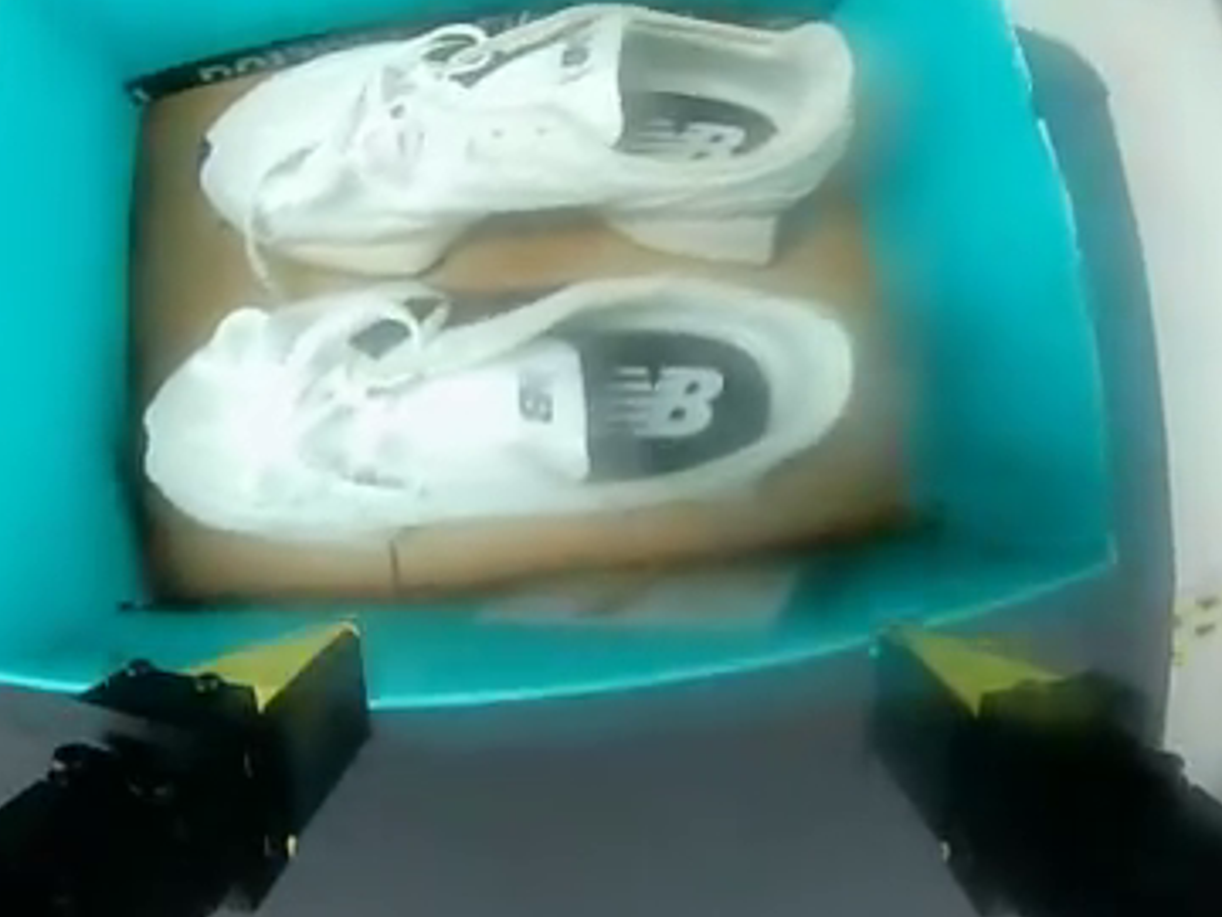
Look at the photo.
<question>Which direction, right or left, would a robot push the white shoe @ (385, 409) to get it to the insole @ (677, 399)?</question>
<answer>right</answer>
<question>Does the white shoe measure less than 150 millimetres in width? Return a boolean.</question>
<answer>true</answer>
